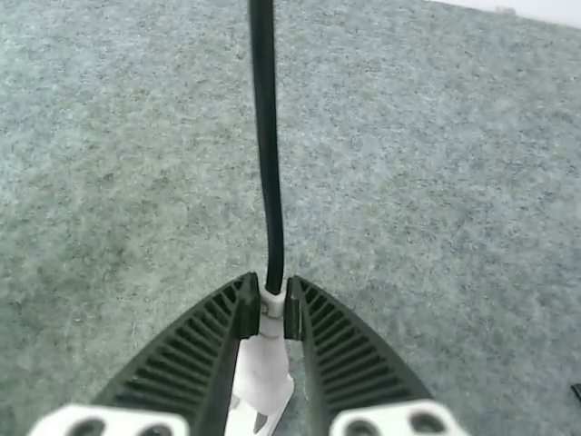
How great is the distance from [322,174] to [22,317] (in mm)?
159

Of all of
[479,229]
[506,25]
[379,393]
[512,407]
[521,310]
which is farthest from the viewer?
[506,25]

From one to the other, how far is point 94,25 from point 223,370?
0.982 ft

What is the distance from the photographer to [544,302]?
18.5 cm

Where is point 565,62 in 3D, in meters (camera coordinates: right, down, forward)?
(0.176, -0.104, 0.271)

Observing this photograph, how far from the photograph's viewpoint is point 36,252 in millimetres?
201

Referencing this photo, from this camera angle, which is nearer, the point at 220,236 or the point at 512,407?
the point at 512,407

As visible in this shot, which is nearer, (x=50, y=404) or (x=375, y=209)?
(x=50, y=404)

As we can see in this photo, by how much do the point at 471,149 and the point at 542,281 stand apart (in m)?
0.08

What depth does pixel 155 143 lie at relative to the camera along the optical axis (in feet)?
0.78

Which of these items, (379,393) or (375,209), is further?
(375,209)

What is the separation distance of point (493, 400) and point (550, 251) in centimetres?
7.9

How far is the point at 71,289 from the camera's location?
19.1cm

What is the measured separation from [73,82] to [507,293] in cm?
28.2

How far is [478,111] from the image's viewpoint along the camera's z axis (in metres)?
0.25

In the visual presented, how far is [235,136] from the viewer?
0.787 feet

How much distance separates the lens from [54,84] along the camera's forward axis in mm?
266

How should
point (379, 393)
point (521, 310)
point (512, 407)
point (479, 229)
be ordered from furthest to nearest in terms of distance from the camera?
point (479, 229) > point (521, 310) > point (512, 407) > point (379, 393)

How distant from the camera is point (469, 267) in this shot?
0.19m

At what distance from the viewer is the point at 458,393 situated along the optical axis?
0.17 metres

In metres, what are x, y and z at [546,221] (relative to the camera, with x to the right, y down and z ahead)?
(0.125, 0.001, 0.207)

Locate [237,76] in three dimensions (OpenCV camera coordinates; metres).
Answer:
(-0.040, -0.093, 0.268)

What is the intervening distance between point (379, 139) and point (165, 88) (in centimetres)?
14.0
